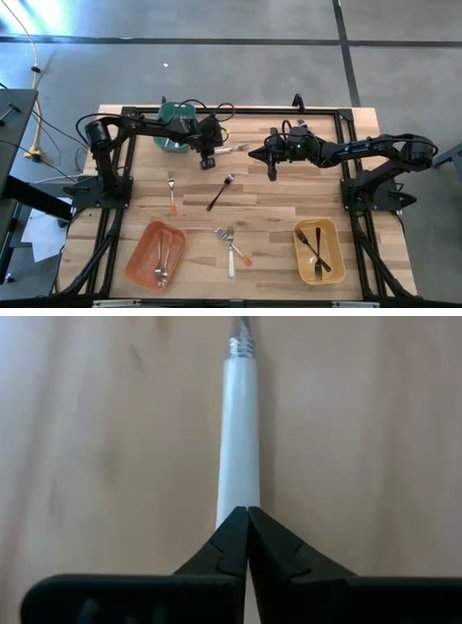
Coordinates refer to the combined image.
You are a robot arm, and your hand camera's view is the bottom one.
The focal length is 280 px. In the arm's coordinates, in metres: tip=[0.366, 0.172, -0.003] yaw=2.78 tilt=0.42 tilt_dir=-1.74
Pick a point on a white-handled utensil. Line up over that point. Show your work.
White-handled utensil: pixel (240, 436)
Spot straight below the gripper: (249, 519)
Offset right in the image ≈ -0.004 m
Offset up in the image ≈ 0.033 m
Image right, in the arm's axes = (cos(yaw), sin(yaw)) = (cos(2.78), sin(2.78)) = (-0.935, 0.354)
Image up, in the arm's axes = (-sin(yaw), cos(yaw)) = (-0.354, -0.935)
Move = offset right × image right + offset up × image up = -0.004 × (-0.935, 0.354) + 0.033 × (-0.354, -0.935) = (-0.008, -0.032) m
Target = tip + move = (0.366, 0.172) + (-0.008, -0.032) = (0.358, 0.140) m
Length of the move = √((-0.008)² + (-0.032)²) = 0.033 m
Lined up before the move (within 0.02 m)? 0.033 ≥ 0.02, so no
